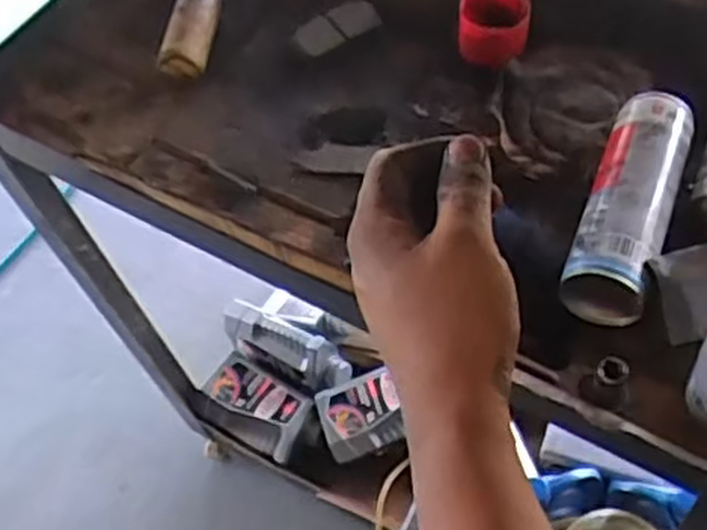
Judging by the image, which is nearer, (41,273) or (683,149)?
(683,149)

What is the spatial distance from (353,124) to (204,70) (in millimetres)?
159

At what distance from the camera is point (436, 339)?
349mm

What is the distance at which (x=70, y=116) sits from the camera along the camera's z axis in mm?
853

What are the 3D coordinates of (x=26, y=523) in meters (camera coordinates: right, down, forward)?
(-0.533, 0.425, 1.455)

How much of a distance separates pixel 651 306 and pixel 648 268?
1.19 inches

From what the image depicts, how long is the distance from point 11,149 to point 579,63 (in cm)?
53.7

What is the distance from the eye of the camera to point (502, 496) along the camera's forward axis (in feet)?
1.075

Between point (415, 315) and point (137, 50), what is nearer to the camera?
point (415, 315)

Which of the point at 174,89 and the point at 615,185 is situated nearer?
the point at 615,185

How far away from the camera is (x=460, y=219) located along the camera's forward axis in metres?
0.360

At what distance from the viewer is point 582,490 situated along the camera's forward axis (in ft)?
3.701

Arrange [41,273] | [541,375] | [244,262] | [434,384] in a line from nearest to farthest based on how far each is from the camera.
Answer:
[434,384] < [541,375] < [244,262] < [41,273]

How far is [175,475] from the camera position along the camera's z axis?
155.9 centimetres

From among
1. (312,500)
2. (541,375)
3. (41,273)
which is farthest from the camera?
(41,273)

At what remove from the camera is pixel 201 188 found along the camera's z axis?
790mm

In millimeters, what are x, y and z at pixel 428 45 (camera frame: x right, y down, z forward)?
(74, -212, 846)

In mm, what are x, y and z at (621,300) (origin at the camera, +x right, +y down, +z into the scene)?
(197, 26, 620)

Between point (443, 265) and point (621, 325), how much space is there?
0.328m

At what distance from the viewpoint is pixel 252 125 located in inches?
32.20

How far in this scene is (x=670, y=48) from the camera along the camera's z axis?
31.30 inches

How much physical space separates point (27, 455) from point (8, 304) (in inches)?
12.58

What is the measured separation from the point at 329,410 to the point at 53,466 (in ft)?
1.741
